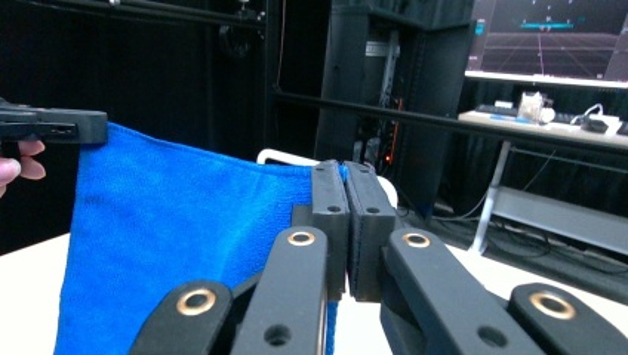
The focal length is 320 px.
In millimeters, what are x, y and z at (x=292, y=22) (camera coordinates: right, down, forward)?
(-98, -723, 1501)

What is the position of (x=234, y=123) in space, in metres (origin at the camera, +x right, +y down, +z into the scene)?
(-0.385, -0.263, 1.578)

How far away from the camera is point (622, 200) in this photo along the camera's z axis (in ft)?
5.097

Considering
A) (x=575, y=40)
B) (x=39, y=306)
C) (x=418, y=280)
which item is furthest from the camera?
(x=575, y=40)

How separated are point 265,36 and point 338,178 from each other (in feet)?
5.047

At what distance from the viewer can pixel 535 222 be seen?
1.478m

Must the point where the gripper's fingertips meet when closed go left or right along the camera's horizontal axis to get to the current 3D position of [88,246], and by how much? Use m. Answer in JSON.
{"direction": "left", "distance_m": 0.171}

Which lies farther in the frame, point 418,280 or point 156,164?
point 156,164

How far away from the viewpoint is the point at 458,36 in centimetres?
148.9

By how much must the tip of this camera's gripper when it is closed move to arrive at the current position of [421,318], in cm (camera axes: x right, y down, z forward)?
(1.0, 1.8, -5.6)

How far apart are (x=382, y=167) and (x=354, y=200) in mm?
2111

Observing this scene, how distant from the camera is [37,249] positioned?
0.487m

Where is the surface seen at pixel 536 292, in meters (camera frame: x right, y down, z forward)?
(0.040, 0.020, 0.057)

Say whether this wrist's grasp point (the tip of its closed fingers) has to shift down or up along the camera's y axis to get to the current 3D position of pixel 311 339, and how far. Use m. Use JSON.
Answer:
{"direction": "down", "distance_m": 0.017}

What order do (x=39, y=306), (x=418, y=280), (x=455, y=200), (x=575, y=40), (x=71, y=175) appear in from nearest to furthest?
(x=418, y=280)
(x=39, y=306)
(x=71, y=175)
(x=575, y=40)
(x=455, y=200)

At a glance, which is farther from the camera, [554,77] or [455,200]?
[455,200]

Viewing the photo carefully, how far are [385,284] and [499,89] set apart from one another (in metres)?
2.045

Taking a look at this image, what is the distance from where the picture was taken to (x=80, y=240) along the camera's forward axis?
23.2 cm

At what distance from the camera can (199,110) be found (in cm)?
139.6

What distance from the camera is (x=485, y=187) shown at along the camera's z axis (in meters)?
1.904

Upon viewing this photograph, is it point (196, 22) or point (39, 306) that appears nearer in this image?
point (39, 306)

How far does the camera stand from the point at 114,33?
1.052 metres

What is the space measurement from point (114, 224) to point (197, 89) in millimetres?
1256

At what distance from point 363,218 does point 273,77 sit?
5.243ft

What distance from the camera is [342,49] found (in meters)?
1.603

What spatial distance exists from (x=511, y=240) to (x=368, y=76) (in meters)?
1.283

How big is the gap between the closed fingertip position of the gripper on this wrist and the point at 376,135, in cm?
207.7
